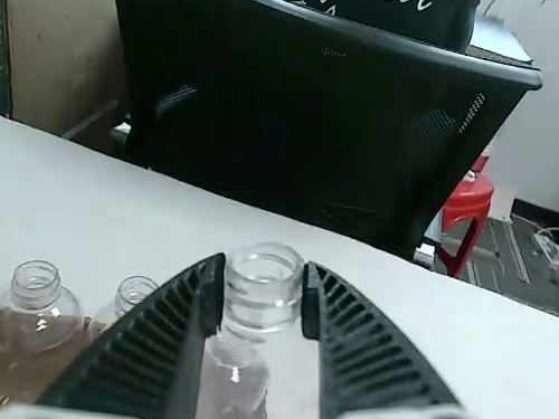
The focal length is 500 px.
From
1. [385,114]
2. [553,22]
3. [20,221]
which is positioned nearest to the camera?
[20,221]

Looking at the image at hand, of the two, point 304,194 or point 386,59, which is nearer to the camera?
point 386,59

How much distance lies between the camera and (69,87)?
163.0 cm

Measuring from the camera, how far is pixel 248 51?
1.889 feet

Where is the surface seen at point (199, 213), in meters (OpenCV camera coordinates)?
(-0.082, 0.005, 0.516)

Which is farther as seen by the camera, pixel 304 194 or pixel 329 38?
pixel 304 194

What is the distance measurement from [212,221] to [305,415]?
219mm

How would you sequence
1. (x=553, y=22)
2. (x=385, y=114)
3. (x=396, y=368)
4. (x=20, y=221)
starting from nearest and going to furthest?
1. (x=396, y=368)
2. (x=20, y=221)
3. (x=385, y=114)
4. (x=553, y=22)

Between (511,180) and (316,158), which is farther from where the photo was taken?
(511,180)

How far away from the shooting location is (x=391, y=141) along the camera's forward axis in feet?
2.071

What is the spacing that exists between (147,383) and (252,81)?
55.1 centimetres

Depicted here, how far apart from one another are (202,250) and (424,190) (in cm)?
35.0

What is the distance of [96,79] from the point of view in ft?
5.850

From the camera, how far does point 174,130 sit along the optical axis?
71.5 centimetres

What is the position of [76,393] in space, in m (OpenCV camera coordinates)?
(-0.034, 0.031, 0.086)

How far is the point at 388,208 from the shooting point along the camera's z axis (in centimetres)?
73.0

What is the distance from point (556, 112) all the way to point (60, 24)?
1.878 metres

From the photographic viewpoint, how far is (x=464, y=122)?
561 mm

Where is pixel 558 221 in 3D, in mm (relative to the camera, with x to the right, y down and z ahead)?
(1270, 56, 2312)

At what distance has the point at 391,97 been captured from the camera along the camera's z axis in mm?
568

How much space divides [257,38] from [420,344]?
360 mm

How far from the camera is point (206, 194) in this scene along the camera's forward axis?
545 millimetres
